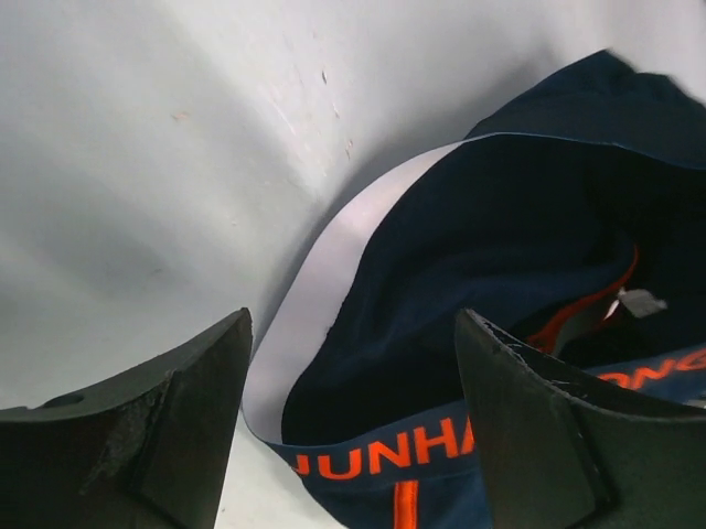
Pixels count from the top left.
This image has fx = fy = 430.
Please estimate how far the spot at (538,89) lies from the spot at (317,313). Report lengths in m. Just the number. -> 0.142
From where this photo was taken, how far away is the spot at (538,89) (m)? Just the number. -> 0.194
What's the 3D distance the spot at (563,158) to the spot at (172,285) (m)? Just the number. -> 0.186
